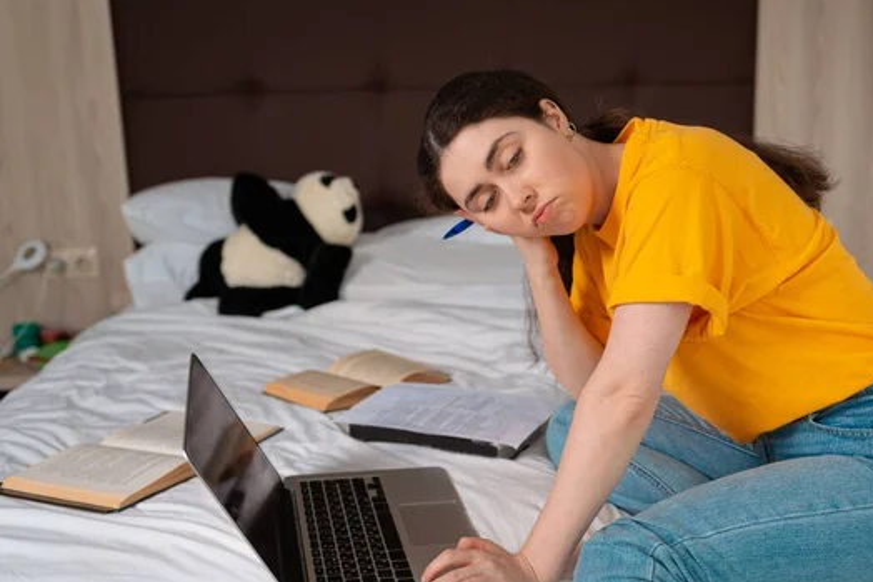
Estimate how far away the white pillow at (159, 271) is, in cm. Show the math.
Endpoints: (124, 273), (198, 273)
Real span ≈ 18.0 cm
Span in the image = 198 - 124 = 74 px
Focal length ≈ 950 px
Distance = focal length * real span / span in the image = 950 * 18.0 / 74 = 231.1 cm
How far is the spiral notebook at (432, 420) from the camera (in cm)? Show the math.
Endpoints: (342, 412), (540, 434)
Real span ≈ 29.8 cm
Span in the image = sqrt((540 - 342)^2 + (434 - 412)^2) = 199 px
Distance = focal length * real span / span in the image = 950 * 29.8 / 199 = 142.3 cm
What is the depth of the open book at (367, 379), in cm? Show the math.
Endpoints: (264, 392), (450, 377)
Real span ≈ 32.2 cm
Span in the image = sqrt((450 - 264)^2 + (392 - 377)^2) = 187 px
Distance = focal length * real span / span in the image = 950 * 32.2 / 187 = 163.6 cm
